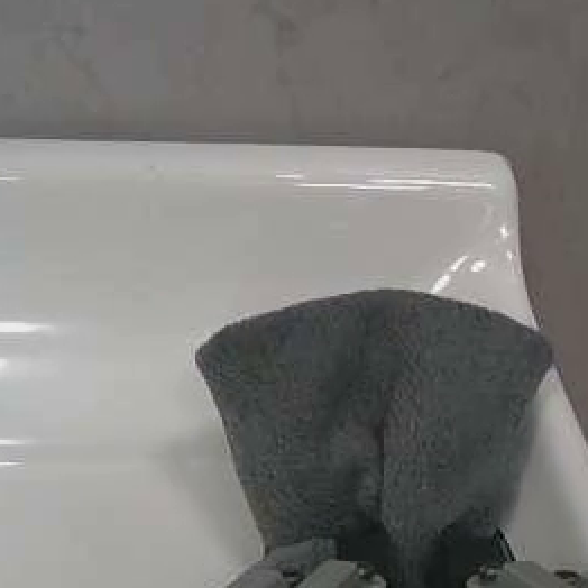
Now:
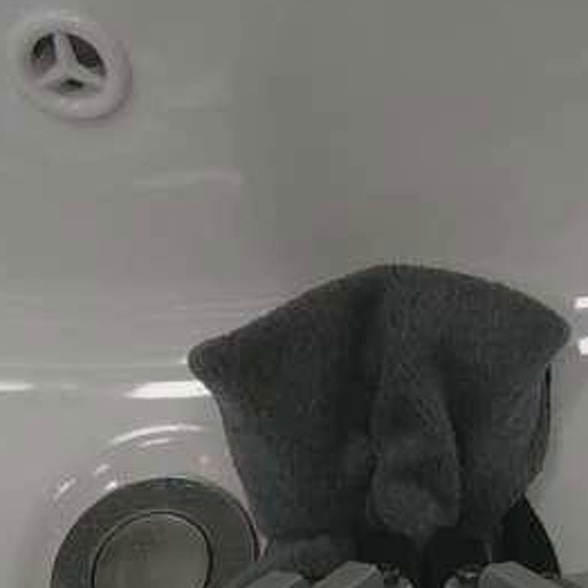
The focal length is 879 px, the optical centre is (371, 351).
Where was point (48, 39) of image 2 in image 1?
out of view
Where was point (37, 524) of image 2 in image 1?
out of view
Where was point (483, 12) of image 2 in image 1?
out of view
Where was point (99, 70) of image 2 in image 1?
out of view
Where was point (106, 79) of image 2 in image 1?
out of view
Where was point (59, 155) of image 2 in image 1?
out of view
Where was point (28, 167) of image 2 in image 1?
out of view
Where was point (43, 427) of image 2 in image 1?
out of view
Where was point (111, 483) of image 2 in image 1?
out of view
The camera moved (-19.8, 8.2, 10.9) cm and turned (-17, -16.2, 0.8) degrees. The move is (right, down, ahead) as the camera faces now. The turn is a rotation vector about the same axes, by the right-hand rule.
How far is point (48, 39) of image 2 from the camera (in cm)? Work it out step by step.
Match in image 1: out of view, so can't triangulate
Depth by eye: about 21.1 cm
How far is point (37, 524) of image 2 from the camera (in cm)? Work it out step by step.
Match in image 1: out of view, so can't triangulate
Depth by eye: about 25.6 cm
